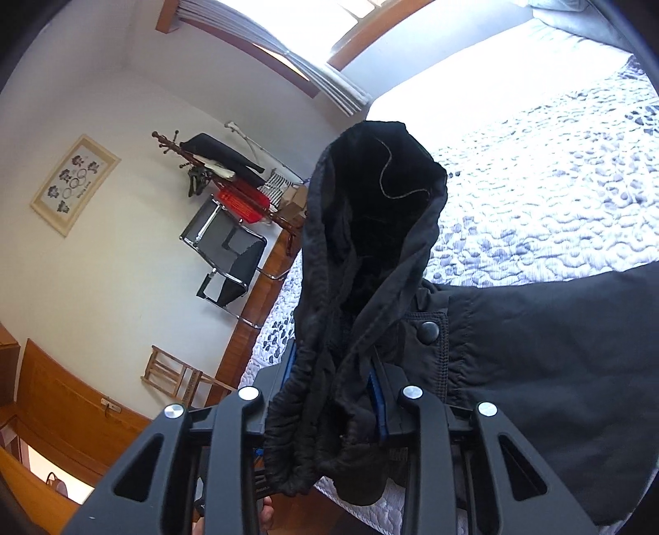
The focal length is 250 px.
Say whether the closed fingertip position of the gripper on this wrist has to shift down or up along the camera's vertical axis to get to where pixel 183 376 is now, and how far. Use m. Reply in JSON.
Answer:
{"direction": "down", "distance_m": 0.811}

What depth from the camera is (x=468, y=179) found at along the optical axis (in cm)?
42.6

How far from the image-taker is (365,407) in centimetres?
8.1

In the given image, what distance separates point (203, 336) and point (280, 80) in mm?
2652

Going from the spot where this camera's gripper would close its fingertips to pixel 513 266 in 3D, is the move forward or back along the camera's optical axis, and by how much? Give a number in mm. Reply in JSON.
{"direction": "forward", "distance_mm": 140}

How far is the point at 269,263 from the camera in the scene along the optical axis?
2.71 metres

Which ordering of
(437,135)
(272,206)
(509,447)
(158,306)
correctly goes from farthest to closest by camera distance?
(272,206) > (158,306) > (437,135) > (509,447)

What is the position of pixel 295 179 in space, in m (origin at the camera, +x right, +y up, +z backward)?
(-0.419, 1.230, -2.884)

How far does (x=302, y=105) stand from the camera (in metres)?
2.10

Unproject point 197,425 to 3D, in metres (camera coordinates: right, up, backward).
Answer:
(-0.042, -0.047, -0.063)

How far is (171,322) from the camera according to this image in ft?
6.72

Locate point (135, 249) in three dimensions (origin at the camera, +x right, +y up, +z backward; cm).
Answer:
(-184.5, 29.2, -187.2)

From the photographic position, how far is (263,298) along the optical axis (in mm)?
2593

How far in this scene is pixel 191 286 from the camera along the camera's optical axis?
219.4cm

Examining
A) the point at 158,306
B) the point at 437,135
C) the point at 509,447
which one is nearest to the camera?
the point at 509,447

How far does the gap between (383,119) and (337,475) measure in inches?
53.21

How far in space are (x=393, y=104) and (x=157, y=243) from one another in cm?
227.6

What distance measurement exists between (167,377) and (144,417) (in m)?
0.55

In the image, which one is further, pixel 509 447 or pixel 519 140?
pixel 519 140

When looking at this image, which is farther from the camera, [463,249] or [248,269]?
[248,269]

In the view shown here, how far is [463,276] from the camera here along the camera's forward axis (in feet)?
1.09

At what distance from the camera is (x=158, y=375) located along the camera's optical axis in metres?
1.84

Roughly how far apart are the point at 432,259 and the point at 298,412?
1.243 feet

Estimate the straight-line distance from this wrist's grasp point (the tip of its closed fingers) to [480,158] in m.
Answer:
0.53

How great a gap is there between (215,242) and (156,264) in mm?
845

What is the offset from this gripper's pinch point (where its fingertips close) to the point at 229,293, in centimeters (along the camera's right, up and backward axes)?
(-82.4, -7.0, -183.8)
